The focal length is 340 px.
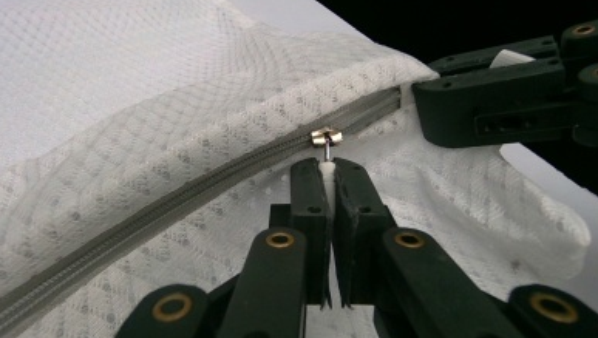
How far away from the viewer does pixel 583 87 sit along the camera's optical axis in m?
0.104

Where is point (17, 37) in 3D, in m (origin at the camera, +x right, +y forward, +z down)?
(-0.163, 0.189, -0.076)

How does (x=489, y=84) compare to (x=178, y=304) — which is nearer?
(x=178, y=304)

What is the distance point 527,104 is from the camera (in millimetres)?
112

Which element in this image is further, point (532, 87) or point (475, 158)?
point (475, 158)

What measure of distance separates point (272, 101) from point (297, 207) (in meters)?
0.033

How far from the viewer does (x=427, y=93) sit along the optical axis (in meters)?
0.119

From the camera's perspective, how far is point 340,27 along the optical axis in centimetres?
31.1

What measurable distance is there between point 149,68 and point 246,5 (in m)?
0.130

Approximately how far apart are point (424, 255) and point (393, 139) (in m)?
0.074

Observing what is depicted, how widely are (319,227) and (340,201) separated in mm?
11

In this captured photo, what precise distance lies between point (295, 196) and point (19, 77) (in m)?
0.177

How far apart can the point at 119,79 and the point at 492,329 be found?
8.08 inches

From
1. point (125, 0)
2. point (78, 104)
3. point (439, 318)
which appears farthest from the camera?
point (125, 0)

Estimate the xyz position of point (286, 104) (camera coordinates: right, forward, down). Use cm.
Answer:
(-0.4, 9.6, -1.8)

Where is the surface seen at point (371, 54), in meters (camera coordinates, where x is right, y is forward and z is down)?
(0.026, 0.119, -0.041)

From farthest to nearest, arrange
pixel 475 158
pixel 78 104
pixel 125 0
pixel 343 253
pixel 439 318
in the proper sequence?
pixel 125 0, pixel 78 104, pixel 475 158, pixel 343 253, pixel 439 318

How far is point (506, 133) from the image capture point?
0.385ft

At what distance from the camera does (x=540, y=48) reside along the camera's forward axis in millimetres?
127

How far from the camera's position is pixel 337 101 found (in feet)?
0.325

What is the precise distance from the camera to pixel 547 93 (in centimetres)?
11.0

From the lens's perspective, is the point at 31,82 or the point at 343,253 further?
the point at 31,82

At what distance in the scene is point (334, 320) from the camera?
11.9 cm
